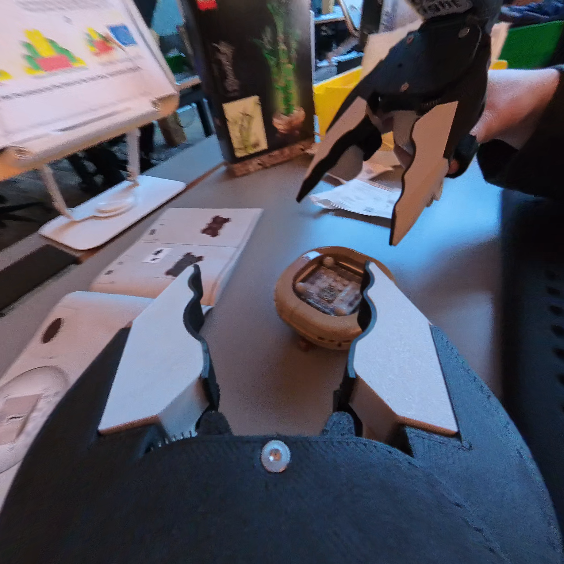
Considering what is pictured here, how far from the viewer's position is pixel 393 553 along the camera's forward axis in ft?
0.126

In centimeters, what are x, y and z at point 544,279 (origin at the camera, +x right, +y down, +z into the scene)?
(23.4, -0.2, 21.9)

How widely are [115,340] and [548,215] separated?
1.356 ft

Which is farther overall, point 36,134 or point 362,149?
point 36,134

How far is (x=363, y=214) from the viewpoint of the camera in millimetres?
356

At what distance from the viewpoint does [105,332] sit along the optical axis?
258 mm

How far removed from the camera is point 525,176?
0.779 ft

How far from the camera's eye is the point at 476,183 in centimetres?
37.5

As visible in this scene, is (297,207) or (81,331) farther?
(297,207)

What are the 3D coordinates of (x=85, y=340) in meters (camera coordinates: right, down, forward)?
(-0.202, 0.060, 0.255)

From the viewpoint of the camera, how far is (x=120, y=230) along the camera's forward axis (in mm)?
404

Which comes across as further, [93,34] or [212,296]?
[93,34]

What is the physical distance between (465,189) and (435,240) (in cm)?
13.7

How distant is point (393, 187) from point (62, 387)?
1.597ft

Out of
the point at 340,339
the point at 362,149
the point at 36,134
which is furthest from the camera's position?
the point at 36,134

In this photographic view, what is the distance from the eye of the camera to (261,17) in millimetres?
371

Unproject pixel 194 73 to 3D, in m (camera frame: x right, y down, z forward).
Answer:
(-0.678, -1.627, 1.949)

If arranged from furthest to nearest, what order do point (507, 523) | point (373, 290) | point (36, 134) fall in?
1. point (36, 134)
2. point (373, 290)
3. point (507, 523)

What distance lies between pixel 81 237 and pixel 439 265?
20.44 inches

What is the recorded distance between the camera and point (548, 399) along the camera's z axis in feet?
0.519

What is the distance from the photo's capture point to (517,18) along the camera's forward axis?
2.089 ft

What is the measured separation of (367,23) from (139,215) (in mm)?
1185

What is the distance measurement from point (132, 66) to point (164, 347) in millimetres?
480
